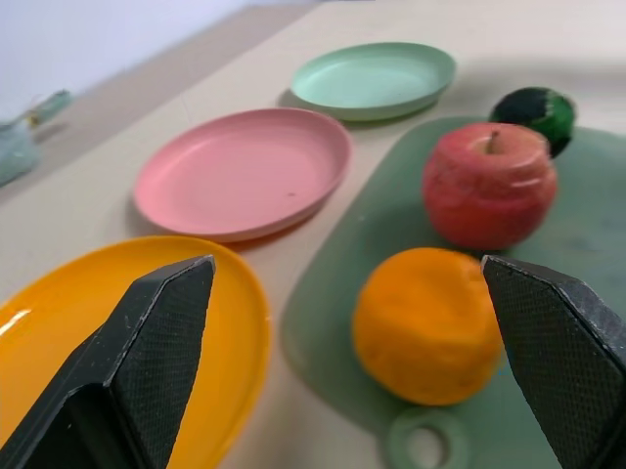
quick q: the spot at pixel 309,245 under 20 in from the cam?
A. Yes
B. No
A. Yes
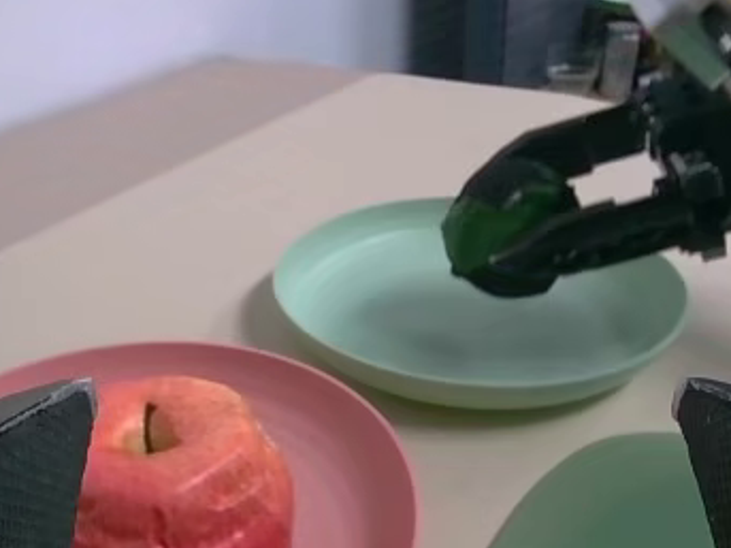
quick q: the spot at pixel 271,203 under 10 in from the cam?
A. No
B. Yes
A. No
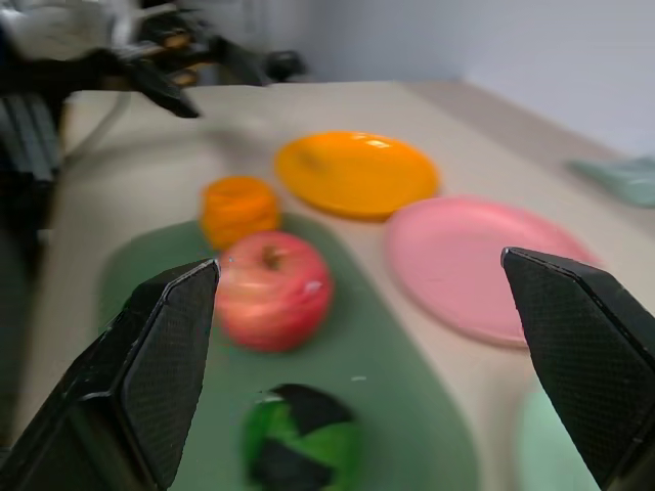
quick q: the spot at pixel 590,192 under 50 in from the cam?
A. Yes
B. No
A. Yes
